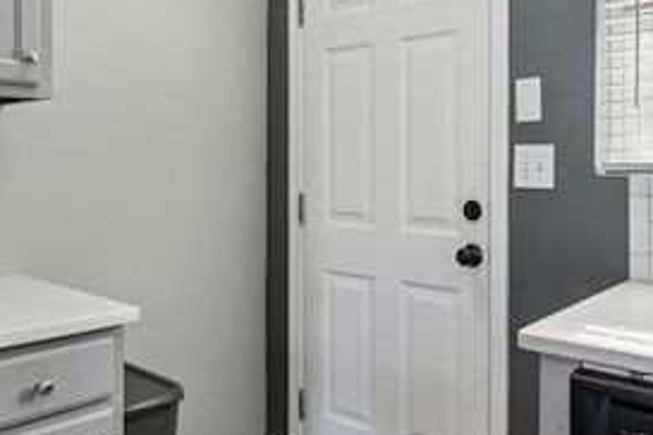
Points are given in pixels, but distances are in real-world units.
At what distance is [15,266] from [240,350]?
0.93 m

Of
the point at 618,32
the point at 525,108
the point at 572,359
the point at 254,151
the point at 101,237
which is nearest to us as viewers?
the point at 572,359

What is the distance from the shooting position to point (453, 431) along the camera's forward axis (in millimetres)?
2273

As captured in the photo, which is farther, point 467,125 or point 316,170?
point 316,170

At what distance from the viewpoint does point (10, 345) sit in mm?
1528

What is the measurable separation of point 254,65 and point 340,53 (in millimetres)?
434

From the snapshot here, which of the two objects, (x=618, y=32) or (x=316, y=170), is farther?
(x=316, y=170)

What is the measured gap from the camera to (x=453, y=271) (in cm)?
223

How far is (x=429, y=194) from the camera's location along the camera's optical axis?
2284mm

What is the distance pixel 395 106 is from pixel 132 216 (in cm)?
98

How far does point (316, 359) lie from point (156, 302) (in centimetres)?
63

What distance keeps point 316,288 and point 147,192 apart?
710 millimetres

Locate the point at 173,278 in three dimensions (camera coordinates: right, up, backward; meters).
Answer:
(-0.54, -0.21, -2.61)

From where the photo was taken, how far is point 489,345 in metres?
2.14

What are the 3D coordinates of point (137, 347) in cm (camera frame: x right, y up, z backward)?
(-63, -44, -251)

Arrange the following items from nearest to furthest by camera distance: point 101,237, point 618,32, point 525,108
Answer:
point 618,32, point 525,108, point 101,237

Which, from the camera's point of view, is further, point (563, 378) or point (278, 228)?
point (278, 228)

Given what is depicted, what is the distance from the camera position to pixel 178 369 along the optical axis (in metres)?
2.63

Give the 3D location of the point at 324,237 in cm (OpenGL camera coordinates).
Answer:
(0, -7, -264)

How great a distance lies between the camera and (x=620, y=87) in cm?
166

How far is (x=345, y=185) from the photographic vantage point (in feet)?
8.36

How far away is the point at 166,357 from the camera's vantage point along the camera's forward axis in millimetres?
2593

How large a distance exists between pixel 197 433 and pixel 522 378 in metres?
1.26
